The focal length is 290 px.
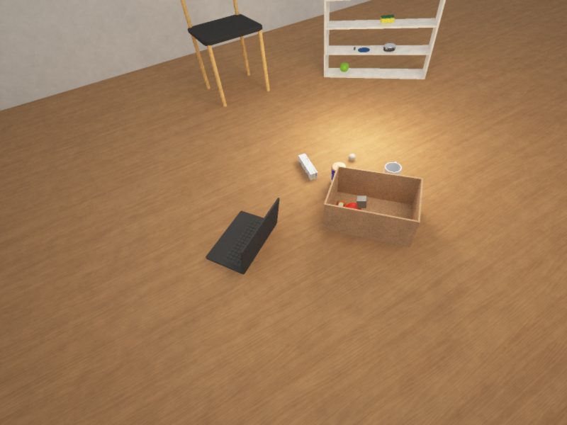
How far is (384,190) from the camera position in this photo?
139.0 cm

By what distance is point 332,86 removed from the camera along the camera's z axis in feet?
7.443

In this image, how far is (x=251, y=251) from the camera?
46.65 inches

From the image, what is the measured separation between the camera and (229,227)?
140.2cm

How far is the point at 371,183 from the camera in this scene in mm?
1386

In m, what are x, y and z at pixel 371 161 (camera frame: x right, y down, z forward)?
(0.495, -0.287, 1.635)

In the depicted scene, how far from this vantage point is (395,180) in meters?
1.325

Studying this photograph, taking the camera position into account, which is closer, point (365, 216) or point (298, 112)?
point (365, 216)

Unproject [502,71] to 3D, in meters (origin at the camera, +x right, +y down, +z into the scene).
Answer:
(1.641, -1.058, 2.164)

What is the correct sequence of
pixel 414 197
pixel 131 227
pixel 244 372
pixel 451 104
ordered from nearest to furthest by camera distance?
pixel 244 372 < pixel 414 197 < pixel 131 227 < pixel 451 104

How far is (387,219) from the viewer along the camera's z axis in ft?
3.828

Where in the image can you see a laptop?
(240, 236)

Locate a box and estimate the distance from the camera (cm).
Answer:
(307, 166), 159.5 cm

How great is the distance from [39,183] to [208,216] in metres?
1.215

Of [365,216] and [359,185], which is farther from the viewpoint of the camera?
[359,185]

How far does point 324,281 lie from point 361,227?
28.6 centimetres

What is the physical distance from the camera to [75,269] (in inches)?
52.88

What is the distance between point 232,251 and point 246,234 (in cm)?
10.6

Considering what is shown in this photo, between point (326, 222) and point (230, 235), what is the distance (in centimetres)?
45.2
